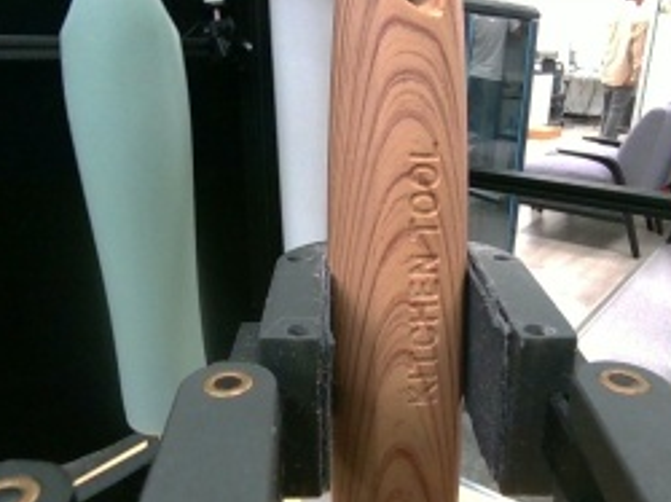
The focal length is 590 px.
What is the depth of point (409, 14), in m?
0.086
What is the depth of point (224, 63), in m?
1.336
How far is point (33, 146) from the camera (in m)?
1.067
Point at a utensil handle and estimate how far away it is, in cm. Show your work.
Location: (398, 264)
Edge pixels: (331, 276), (462, 276)
Size in the image = 462 - 331 = 131 px
Actual size ≈ 2.1 cm
Depth = focal length * actual size / size in the image = 590 * 2.1 / 131 = 9.5 cm
